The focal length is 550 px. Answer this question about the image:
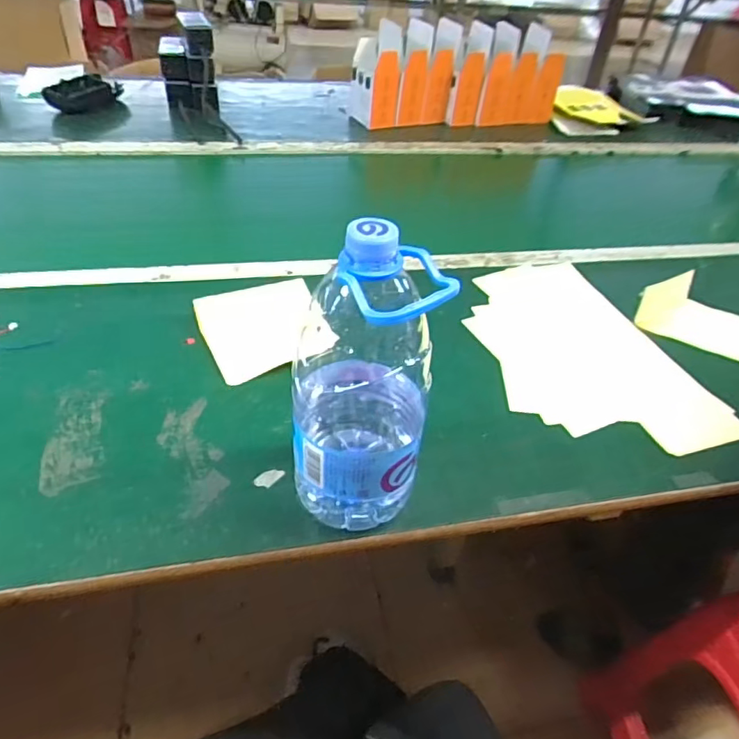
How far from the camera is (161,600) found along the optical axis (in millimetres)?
1135

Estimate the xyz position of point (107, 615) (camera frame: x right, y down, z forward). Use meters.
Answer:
(-0.528, 0.495, 1.098)

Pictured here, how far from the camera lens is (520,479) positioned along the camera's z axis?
1.697 ft

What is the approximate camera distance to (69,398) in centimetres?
54.3

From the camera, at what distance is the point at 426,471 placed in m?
0.507

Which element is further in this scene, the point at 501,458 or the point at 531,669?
the point at 531,669

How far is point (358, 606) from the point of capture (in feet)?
4.074

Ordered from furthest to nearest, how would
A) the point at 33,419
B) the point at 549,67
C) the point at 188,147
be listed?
the point at 549,67 > the point at 188,147 > the point at 33,419

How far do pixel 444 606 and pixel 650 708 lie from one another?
46.9cm

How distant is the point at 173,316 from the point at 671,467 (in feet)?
1.863

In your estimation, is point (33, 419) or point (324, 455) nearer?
point (324, 455)

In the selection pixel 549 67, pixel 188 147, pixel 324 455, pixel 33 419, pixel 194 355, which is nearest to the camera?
pixel 324 455

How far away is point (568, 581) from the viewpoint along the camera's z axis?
1109mm

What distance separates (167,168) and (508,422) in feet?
3.484

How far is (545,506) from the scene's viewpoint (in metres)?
0.487

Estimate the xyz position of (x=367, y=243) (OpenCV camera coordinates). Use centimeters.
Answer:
(-0.1, -7.4, 32.1)

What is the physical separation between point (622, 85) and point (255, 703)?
5.361 feet

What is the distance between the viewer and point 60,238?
49.73 inches

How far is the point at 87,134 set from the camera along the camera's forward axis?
120.5 cm

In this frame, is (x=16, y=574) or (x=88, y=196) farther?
(x=88, y=196)

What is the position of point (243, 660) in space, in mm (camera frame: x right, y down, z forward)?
(-259, 596, 1119)

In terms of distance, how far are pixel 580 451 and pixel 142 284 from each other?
562 millimetres

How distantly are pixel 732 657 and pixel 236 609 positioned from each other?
0.897m
